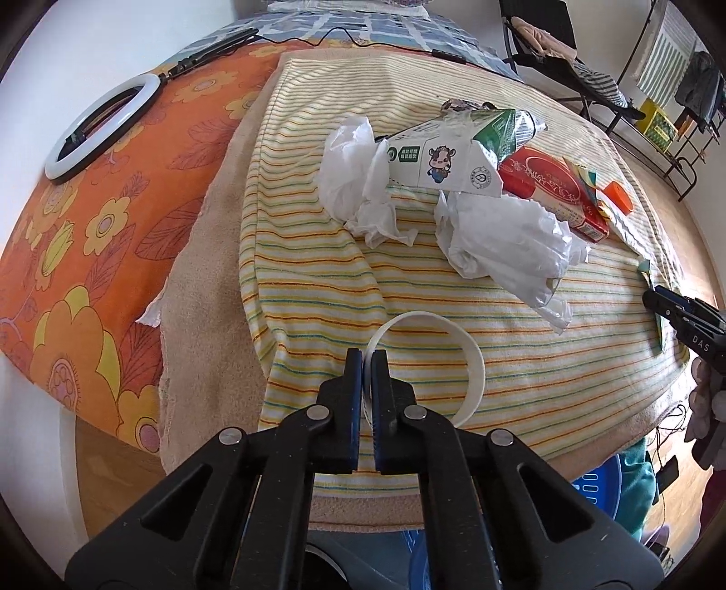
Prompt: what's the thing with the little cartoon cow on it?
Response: it's a white and green carton, probably for milk.

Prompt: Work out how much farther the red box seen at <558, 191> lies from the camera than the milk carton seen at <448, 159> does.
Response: 5.9 centimetres.

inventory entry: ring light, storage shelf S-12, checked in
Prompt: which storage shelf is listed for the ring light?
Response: the ring light is listed on shelf S-12.

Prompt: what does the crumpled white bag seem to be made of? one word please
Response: plastic

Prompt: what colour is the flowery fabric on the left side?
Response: mostly orange

